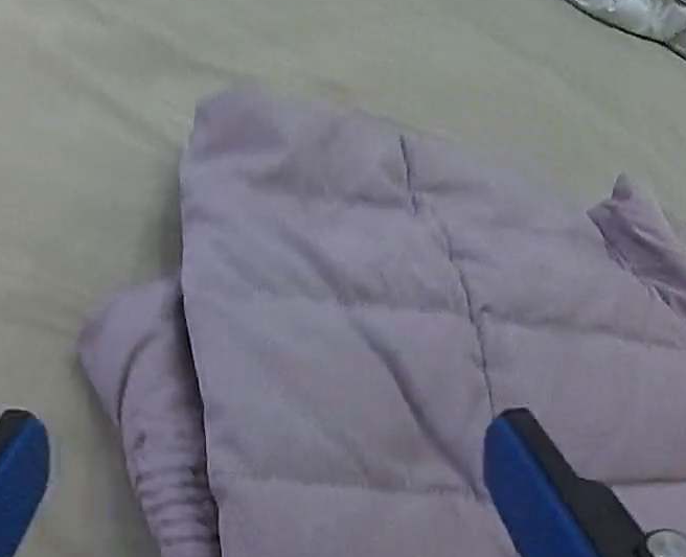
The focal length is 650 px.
the point at [481, 499] camera depth: 209 mm
the point at [235, 187] camera depth: 284 mm
the point at [399, 158] camera depth: 335 mm
the point at [229, 79] camera depth: 486 mm
